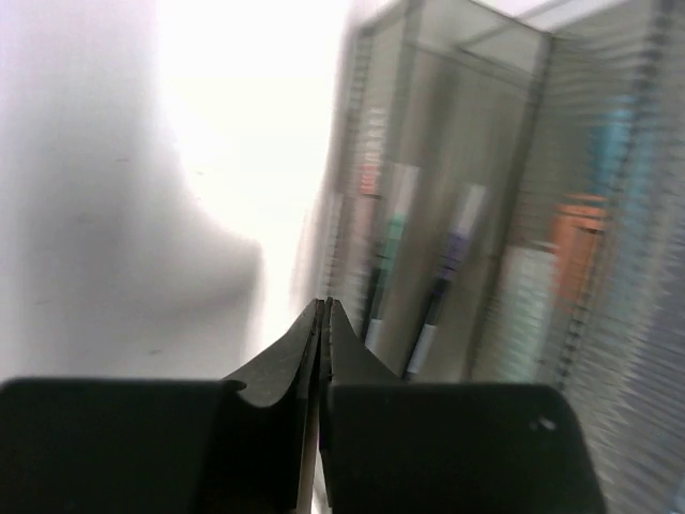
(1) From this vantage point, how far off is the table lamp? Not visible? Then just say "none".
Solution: none
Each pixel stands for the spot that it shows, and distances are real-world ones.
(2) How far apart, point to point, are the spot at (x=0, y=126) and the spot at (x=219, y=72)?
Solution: Roughly 3.6 inches
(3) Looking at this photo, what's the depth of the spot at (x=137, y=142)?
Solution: Roughly 7.3 inches
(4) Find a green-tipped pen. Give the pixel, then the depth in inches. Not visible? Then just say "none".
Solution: (x=385, y=257), 9.4 inches
